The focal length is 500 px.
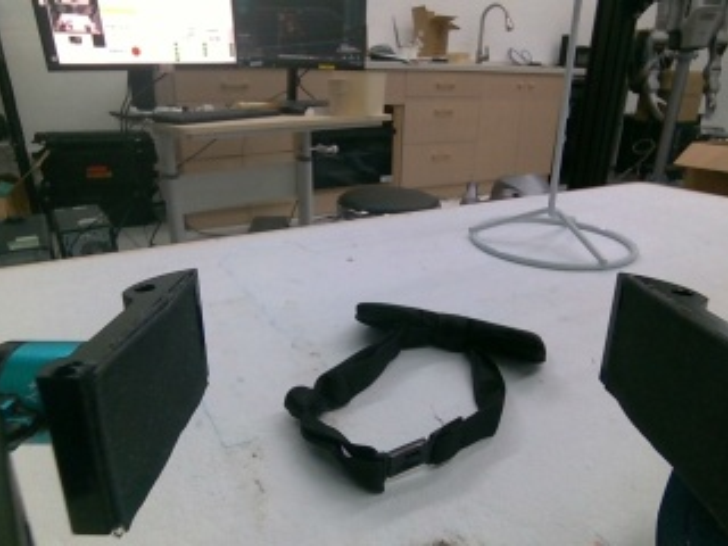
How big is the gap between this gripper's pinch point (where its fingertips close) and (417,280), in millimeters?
237

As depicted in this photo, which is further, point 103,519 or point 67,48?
point 67,48

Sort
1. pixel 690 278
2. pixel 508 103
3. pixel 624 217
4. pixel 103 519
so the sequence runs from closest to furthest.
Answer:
pixel 103 519 → pixel 690 278 → pixel 624 217 → pixel 508 103

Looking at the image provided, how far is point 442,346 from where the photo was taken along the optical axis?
26.0cm

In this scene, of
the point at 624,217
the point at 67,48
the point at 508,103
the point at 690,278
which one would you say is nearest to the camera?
the point at 690,278

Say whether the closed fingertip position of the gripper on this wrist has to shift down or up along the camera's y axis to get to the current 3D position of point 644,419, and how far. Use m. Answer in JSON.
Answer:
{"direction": "down", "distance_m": 0.019}

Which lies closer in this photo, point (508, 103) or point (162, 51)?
point (162, 51)

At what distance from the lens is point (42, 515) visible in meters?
0.157

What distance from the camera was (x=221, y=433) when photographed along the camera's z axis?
197mm

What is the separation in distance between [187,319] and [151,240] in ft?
8.366

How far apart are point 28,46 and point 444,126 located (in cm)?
228.3

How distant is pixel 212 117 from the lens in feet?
4.751

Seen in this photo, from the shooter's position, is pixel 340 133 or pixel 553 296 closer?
pixel 553 296

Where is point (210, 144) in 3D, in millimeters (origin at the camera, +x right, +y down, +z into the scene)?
(-810, -677, 2584)

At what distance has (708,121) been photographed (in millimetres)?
3548

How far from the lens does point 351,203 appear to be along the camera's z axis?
4.807ft

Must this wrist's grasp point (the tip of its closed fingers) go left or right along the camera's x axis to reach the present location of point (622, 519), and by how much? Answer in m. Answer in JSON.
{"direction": "right", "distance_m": 0.077}

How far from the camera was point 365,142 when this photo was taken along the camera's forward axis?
2.890 meters

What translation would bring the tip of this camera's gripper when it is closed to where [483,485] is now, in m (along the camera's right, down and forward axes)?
(0.035, 0.068, 0.061)

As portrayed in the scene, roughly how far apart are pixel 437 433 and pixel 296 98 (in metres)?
2.006

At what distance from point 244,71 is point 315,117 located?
936 millimetres

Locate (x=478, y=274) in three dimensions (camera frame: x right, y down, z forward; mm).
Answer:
(84, 1, 364)

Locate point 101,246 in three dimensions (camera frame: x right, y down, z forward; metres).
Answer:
(-0.806, -0.080, 1.495)

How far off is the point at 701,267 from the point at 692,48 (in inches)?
130.47

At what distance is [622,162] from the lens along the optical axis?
3501 mm

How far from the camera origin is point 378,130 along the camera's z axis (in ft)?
9.498

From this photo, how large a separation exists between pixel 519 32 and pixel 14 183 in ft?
9.926
